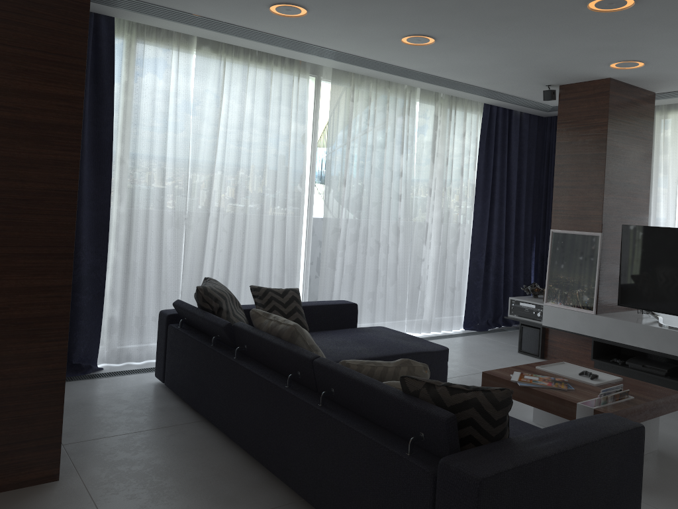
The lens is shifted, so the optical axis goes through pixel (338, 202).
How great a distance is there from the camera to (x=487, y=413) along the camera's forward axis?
205cm

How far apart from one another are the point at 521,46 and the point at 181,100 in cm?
264

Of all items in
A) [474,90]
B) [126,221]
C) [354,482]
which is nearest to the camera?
[354,482]

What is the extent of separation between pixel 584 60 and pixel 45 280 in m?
4.06

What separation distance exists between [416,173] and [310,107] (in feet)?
4.45

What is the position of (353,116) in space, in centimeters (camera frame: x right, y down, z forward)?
(14, -81, 556)

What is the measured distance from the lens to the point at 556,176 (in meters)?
5.44

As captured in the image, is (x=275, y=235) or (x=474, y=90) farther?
(x=474, y=90)

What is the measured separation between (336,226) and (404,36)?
1940mm

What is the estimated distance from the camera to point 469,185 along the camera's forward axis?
258 inches

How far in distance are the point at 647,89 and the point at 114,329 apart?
16.6 ft

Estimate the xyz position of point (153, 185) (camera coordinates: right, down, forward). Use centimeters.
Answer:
(-144, -13, 455)

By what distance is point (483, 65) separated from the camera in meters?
4.94

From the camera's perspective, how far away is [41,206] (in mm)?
2524

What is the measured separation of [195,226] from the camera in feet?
15.6

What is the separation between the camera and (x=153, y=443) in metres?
3.05

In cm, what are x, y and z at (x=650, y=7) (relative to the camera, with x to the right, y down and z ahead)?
(181, -113, 339)

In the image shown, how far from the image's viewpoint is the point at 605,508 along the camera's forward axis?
2171 millimetres

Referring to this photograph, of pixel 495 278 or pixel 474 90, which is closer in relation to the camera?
pixel 474 90

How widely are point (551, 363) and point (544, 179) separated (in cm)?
368

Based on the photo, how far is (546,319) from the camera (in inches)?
212

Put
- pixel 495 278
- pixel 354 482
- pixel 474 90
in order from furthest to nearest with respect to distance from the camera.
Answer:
pixel 495 278 > pixel 474 90 > pixel 354 482

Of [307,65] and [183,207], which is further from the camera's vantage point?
[307,65]
